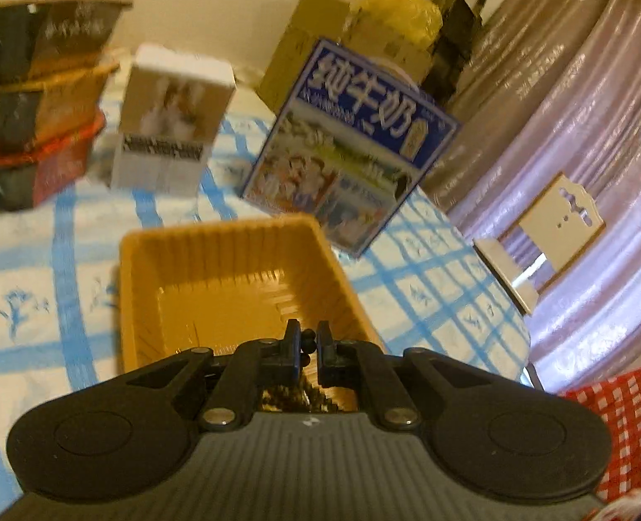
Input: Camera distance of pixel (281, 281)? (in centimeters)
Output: 36.8 cm
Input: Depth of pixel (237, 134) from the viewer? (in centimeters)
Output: 64.1 cm
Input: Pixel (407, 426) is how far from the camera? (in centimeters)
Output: 5.7 cm
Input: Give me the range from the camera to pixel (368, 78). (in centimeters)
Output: 35.4 cm
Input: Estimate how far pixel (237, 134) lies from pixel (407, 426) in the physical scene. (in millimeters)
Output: 696 mm
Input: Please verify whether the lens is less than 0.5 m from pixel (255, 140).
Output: nope
